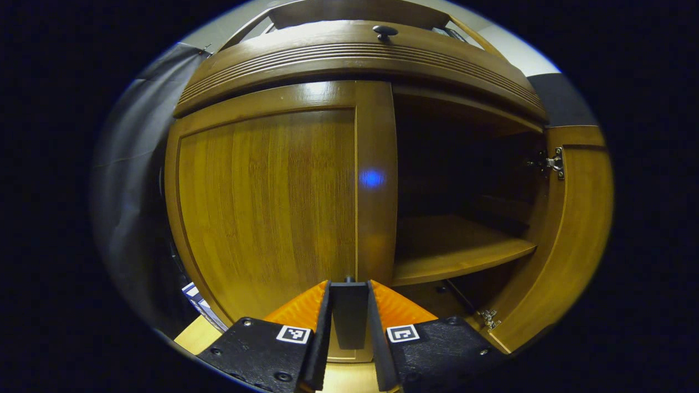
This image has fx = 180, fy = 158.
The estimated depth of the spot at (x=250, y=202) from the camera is 0.141 m.
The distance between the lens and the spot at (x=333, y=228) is 0.147 m.
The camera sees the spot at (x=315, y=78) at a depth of 0.120 m.
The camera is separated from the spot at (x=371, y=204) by 0.142 m.
